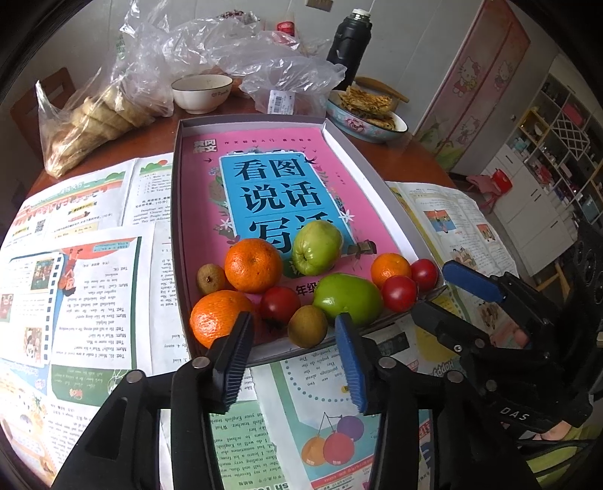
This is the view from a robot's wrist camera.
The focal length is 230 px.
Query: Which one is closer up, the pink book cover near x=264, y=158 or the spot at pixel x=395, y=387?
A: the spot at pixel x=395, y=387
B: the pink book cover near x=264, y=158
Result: A: the spot at pixel x=395, y=387
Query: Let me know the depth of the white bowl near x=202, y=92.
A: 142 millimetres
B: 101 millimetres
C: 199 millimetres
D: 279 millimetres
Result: D: 279 millimetres
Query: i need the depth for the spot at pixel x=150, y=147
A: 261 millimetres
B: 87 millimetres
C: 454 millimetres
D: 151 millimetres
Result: A: 261 millimetres
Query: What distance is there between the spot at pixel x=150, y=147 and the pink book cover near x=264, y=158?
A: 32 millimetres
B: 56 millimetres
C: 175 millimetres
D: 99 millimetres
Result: C: 175 millimetres
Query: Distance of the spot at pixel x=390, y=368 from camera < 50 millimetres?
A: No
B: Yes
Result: A: No
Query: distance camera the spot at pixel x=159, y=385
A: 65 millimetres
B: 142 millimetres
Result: A: 65 millimetres
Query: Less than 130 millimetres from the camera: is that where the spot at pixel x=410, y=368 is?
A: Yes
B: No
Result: B: No
